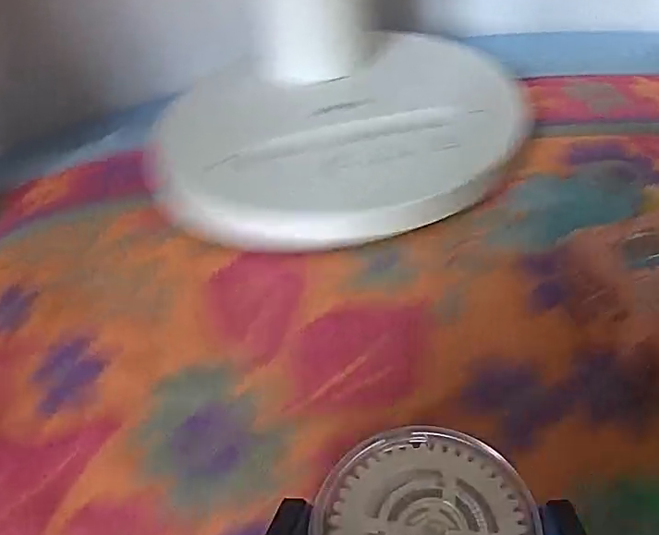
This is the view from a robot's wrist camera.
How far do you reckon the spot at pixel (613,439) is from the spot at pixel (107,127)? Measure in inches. 11.2 in
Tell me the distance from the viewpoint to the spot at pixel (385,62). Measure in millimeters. 257 mm
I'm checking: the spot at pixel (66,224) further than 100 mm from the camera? yes
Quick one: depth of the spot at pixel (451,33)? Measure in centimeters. 34.2 cm
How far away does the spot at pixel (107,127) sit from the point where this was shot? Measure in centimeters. 29.2 cm
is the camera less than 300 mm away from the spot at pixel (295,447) yes
